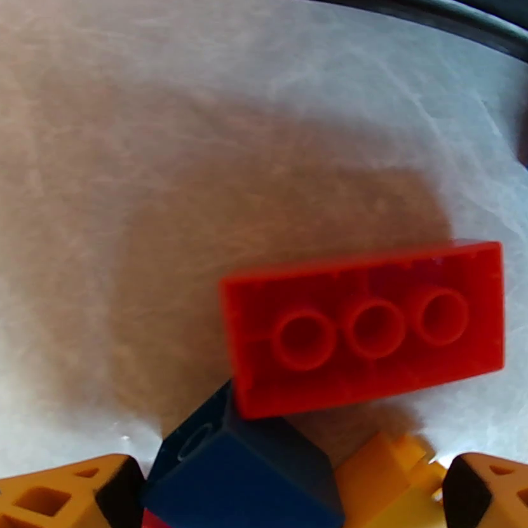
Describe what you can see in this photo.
Several plastic toy bricks lie on a pale, scuffed surface, with one showing its hollow underside. Others are crowded together near the bottom edge, between the two fingers of a gripper. A broad shadow falls across the surface behind them.
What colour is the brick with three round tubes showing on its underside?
Red
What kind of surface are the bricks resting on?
They are on a pale, scuffed surface with a dark curved edge at the top right.
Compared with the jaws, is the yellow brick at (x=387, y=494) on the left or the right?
right
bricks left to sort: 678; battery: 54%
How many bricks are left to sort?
There are 678 bricks left to sort.
